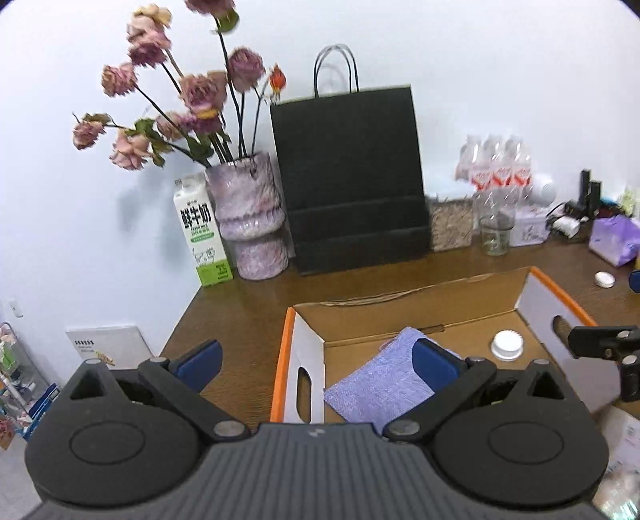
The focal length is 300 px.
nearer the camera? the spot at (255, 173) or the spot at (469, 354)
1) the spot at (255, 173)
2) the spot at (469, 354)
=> 2
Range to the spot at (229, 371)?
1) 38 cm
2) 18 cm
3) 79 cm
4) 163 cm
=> 1
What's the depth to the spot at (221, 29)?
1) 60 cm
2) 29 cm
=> 2
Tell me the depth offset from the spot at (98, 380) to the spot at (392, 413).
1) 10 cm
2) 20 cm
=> 2
